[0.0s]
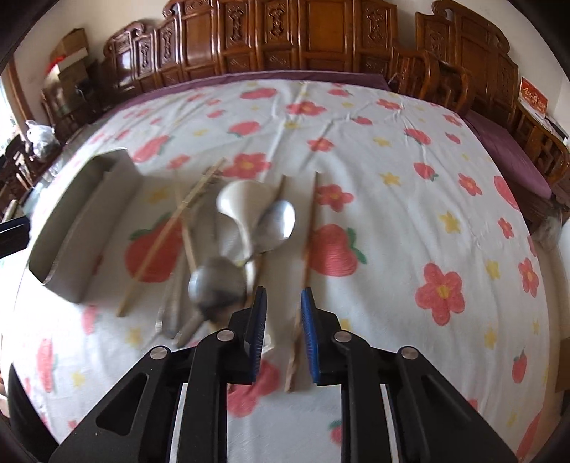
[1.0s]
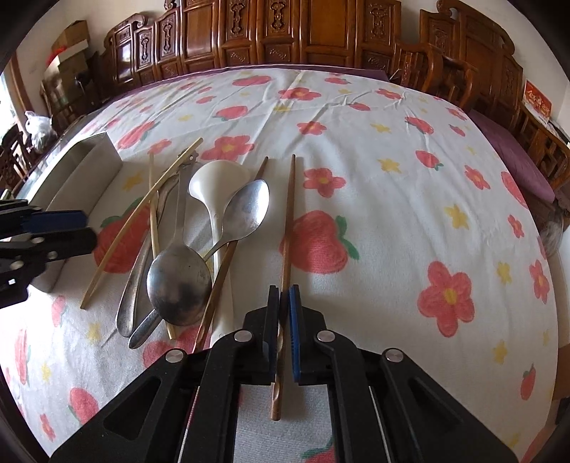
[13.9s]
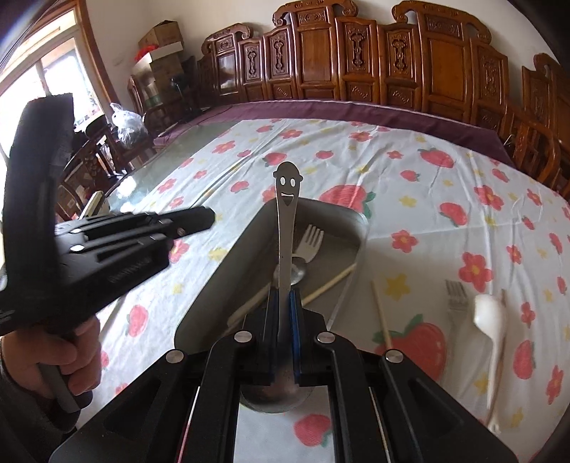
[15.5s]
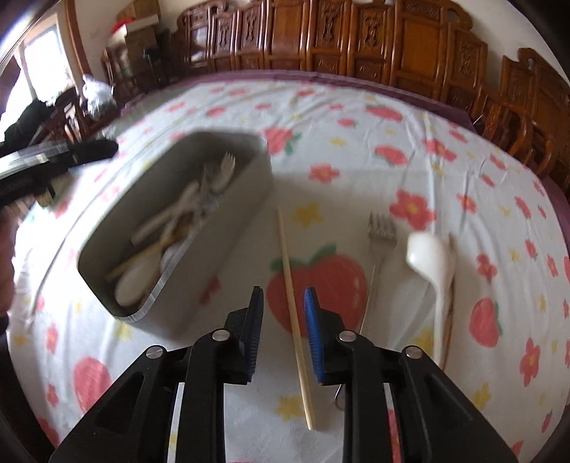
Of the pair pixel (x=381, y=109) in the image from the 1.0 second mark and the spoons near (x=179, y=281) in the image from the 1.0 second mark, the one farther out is pixel (x=381, y=109) in the image from the 1.0 second mark.
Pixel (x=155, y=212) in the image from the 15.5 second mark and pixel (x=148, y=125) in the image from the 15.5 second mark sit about 37.2 cm from each other.
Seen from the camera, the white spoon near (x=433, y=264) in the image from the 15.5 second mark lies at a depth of 14.8 cm.
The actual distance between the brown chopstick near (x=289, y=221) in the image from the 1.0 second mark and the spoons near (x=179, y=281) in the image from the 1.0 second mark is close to 8.7 cm.
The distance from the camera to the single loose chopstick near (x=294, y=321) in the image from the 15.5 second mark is 15.6 cm.
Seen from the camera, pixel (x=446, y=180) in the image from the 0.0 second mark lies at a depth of 22.2 cm.
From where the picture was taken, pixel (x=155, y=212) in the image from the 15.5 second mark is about 22.5 cm away.
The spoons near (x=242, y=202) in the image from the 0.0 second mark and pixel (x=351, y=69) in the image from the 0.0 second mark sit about 107.4 cm from each other.
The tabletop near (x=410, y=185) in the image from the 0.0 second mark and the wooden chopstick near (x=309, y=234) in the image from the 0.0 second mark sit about 14.0 cm from each other.
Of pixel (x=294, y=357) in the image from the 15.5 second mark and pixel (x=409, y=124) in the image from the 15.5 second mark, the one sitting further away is pixel (x=409, y=124) in the image from the 15.5 second mark.
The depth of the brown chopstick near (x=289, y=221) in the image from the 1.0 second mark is 16.0 cm.
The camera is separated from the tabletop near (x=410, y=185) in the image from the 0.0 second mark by 21.9 cm.
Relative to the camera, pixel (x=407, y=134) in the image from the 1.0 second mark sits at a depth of 23.0 cm.
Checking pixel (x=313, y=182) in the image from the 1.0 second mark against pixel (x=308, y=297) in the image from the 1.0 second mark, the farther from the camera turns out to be pixel (x=313, y=182) in the image from the 1.0 second mark.
